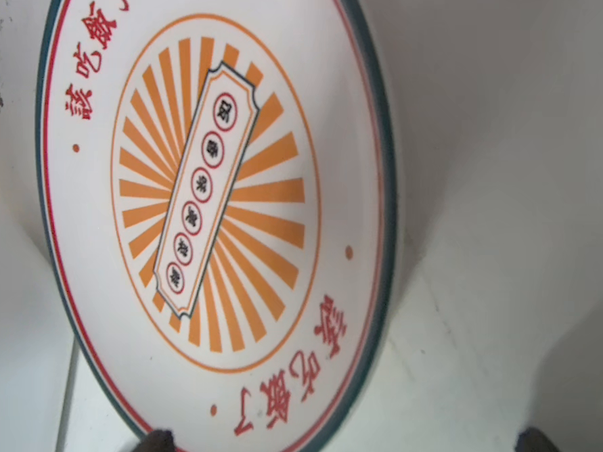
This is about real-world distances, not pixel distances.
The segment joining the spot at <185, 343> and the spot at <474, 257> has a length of 0.115 meters.
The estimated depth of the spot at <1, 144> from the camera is 0.282 meters.
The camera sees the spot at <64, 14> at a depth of 0.184 meters.
